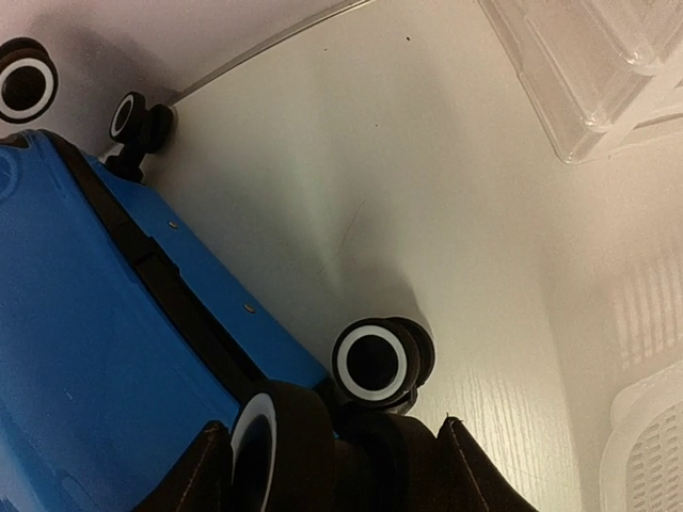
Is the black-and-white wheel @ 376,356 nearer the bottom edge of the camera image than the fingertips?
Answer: No.
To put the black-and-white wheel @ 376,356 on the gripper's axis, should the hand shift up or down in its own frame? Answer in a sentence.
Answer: Shift down.
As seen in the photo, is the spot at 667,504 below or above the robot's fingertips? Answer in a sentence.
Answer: The spot at 667,504 appears below the robot's fingertips in the photo.
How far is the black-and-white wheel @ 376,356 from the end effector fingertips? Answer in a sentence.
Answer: That's about 4.4 inches.
